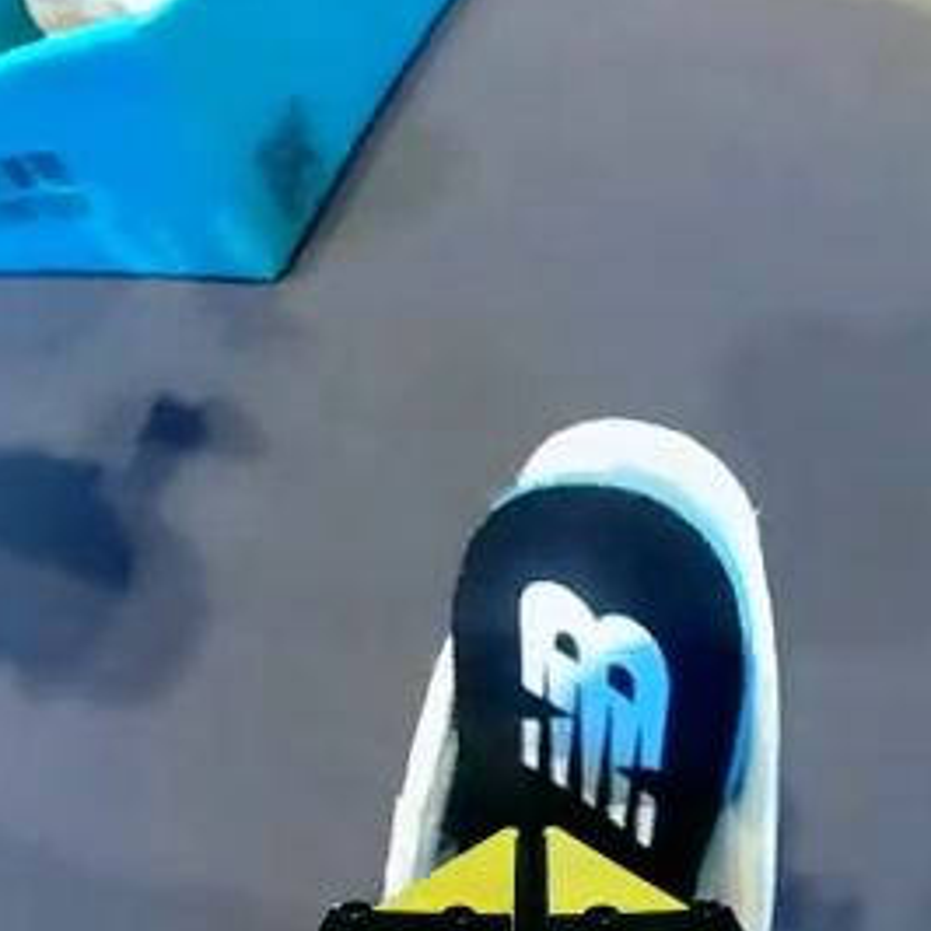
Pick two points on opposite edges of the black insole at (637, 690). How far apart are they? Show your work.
Real size ≈ 5.7 cm
Endpoints: (454, 654), (739, 711)
Size in the image = √((739 − 454)² + (711 − 654)²) = 291 px
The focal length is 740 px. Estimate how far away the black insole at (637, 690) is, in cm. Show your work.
Depth = focal length × real size ÷ size in the image = 740 × 5.7 ÷ 291 = 14.5 cm
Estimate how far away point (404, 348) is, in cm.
27.4
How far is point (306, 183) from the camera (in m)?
0.280
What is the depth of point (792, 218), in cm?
28.2
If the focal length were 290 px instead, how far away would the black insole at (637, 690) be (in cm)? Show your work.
Depth = focal length × real size ÷ size in the image = 290 × 5.7 ÷ 291 = 5.7 cm
